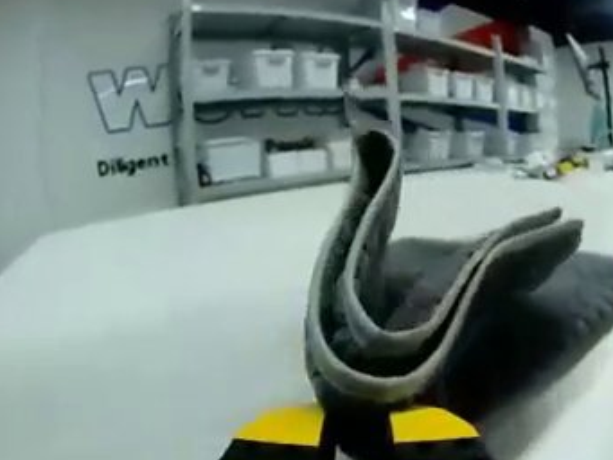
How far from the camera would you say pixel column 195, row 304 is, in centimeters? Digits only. 34.2
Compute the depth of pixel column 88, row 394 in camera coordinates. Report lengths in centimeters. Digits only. 19.9
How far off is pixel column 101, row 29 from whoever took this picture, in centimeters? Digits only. 218.9
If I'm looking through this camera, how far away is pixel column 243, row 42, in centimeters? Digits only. 268.8
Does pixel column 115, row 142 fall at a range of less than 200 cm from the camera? no
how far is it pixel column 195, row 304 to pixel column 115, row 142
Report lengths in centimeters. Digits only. 249.8
